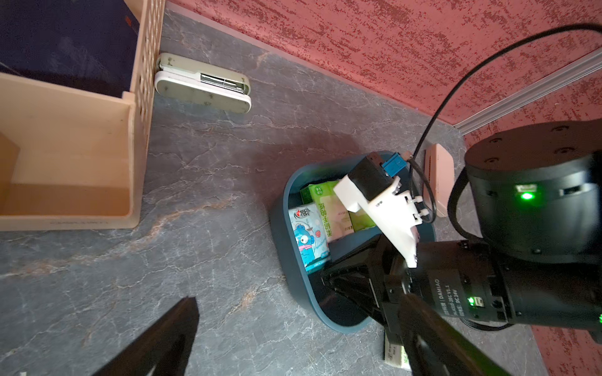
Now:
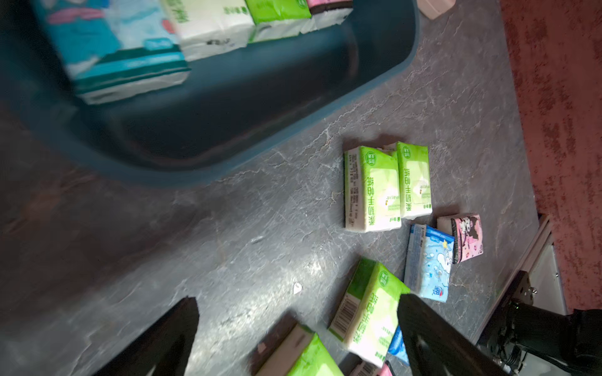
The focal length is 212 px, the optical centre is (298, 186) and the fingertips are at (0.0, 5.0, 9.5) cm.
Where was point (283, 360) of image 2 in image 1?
out of view
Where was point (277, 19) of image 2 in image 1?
[363, 228]
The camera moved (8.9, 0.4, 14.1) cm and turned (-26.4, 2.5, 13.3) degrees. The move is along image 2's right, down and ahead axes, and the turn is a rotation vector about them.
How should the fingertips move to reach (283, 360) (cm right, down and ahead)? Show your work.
In image 1: out of view, so can't triangulate
Estimated depth ~ 15.5 cm
Right of the camera ~ -1.1 cm
Down from the camera ~ 11.9 cm
Offset = (right, down, depth) - fingertips = (-1.1, 11.9, 15.5) - (0.0, 5.0, 9.5) = (-1.1, 6.9, 6.0) cm
Between the fingers? no
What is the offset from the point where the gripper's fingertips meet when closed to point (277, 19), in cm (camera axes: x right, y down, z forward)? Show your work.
In image 1: (363, 228)
Lens distortion: small, but non-square pixels can throw off triangulation
Estimated depth ~ 15.0 cm
Right of the camera ~ -1.5 cm
Down from the camera ~ -11.1 cm
Offset = (right, down, depth) - fingertips = (-1.5, -11.1, 15.0) - (0.0, 5.0, 9.5) = (-1.5, -16.1, 5.5) cm
Between the fingers? no
